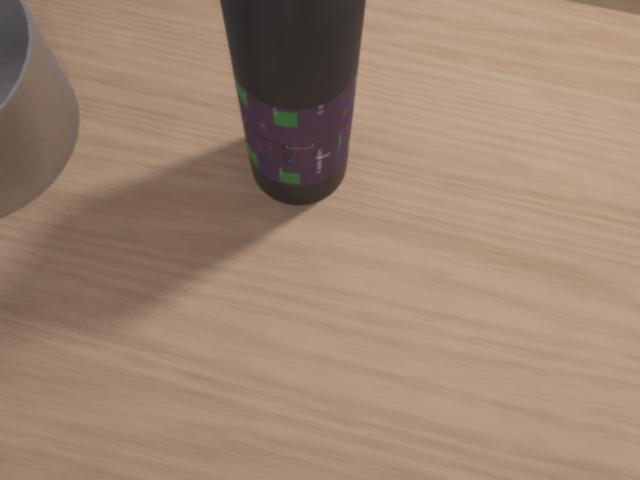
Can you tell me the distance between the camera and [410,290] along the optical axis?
1.764 ft

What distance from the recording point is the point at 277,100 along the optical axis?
0.412 m

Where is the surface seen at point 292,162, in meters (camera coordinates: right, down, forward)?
(-0.021, -0.060, 0.489)

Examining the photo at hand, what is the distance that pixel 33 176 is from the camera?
54.0 centimetres

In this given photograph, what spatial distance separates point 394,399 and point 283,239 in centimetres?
16.4

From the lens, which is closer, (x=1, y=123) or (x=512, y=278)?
(x=1, y=123)

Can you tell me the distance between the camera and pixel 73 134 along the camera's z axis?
0.576 meters

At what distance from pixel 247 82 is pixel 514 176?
28.3 cm

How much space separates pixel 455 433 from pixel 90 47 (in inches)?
19.35

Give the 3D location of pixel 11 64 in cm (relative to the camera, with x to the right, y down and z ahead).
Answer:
(-29.6, -16.9, 60.9)

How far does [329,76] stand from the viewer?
39.5 cm

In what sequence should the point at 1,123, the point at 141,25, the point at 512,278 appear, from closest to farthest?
the point at 1,123 < the point at 512,278 < the point at 141,25

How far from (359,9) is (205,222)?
25.8 centimetres

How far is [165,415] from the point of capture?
498 millimetres

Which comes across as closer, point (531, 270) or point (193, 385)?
point (193, 385)

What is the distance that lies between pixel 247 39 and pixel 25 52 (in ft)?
1.160

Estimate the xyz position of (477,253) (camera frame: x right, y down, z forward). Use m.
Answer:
(0.137, 0.012, 0.551)

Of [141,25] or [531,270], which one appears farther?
[141,25]

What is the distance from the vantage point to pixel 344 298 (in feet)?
1.753

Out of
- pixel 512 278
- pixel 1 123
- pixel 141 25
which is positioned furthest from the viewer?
pixel 141 25

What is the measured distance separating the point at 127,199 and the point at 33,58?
0.454 feet

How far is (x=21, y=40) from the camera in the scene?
0.600 m

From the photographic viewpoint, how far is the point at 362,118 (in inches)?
23.53
